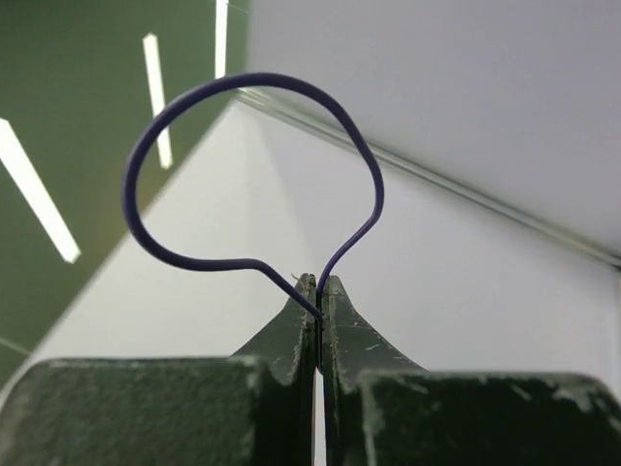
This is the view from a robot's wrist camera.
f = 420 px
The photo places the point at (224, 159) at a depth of eighty-eight centimetres.
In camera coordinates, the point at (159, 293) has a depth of seventy-one centimetres.
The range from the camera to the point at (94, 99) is one hundred fifty-two centimetres.
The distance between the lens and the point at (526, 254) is ninety centimetres.
